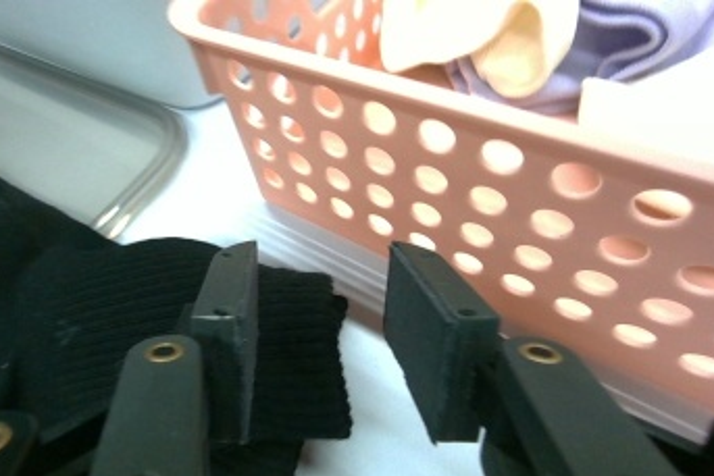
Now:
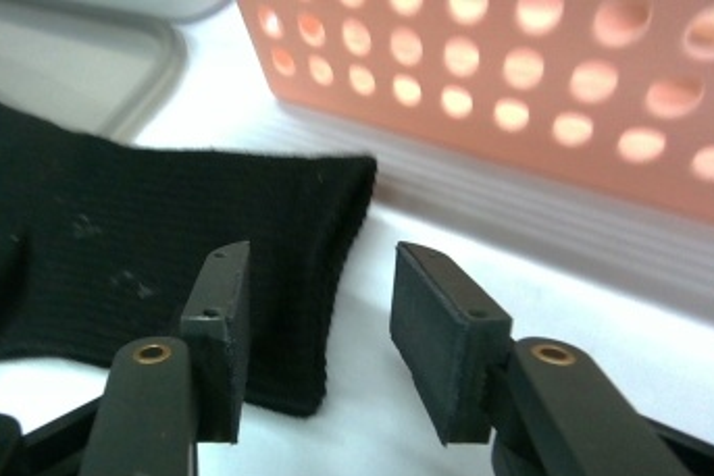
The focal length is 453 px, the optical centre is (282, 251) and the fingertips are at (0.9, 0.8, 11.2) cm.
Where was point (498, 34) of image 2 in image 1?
[465, 169]
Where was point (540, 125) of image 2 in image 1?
[504, 250]
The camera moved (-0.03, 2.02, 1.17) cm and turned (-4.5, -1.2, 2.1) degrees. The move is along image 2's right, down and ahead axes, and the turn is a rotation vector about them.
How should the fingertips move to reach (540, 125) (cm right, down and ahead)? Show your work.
Match in image 1: (504, 250)
Lens distortion: small
With the camera's turn undone = (504, 250) rotated by (4.5, 1.2, -2.1) degrees = (516, 206)
Parallax in y = 206 - 125 = 81 px
Pixels from centre = 206 - 251 = -45 px
Depth = (focal length * move down - pixels from centre * move ahead) / parallax = (453 * 2.02 - (-45) * 1.17) / 81 = (915.06 - (-52.65)) / 81 = 967.71 / 81 = 11.9 cm
Right of the camera = (x - centre x) * depth / focal length = (540 - 282) * 11.9 / 453 = 6.8 cm
Down from the camera = (y - centre y) * depth / focal length = (125 - 251) * 11.9 / 453 = -3.3 cm
Offset = (right, down, depth) - fingertips = (6.8, -3.3, 11.9) - (0.9, 0.8, 11.2) = (5.9, -4.1, 0.7) cm
Would closing now pinch that exact spot? no
